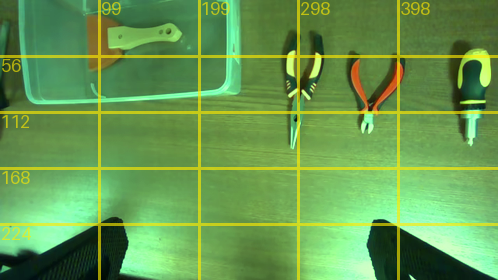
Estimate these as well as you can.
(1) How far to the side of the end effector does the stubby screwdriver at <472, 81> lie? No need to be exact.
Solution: Right by 11 inches
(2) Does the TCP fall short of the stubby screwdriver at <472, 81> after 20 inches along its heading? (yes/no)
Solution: No
